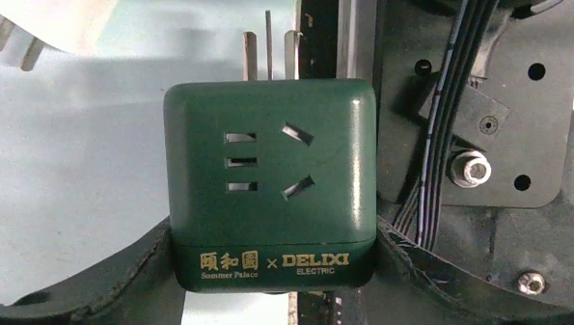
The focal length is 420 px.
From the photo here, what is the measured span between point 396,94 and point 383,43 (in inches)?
0.73

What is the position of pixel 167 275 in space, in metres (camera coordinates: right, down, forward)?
(-0.026, 0.024, 0.088)

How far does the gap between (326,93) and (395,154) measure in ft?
0.19

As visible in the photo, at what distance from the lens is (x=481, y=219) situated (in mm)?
161

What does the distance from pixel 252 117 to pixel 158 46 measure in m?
0.08

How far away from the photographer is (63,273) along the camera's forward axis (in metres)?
0.17

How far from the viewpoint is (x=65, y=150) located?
16.6cm

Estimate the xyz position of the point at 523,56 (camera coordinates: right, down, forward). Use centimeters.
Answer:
(8.3, -3.7, 14.6)

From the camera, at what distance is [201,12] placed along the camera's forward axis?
0.515 ft

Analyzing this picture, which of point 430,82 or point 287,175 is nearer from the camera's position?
point 287,175

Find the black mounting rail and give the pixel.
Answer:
(318, 14)

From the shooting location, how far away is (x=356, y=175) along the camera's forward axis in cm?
10.6

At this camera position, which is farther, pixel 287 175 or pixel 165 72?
pixel 165 72

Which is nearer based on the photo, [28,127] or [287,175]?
[287,175]

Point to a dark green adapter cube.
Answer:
(270,183)

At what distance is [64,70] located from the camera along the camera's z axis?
0.530 ft

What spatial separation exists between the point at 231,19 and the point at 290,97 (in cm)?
6.9

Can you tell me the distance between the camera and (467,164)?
14.7cm

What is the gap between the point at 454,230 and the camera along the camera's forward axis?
0.531 ft
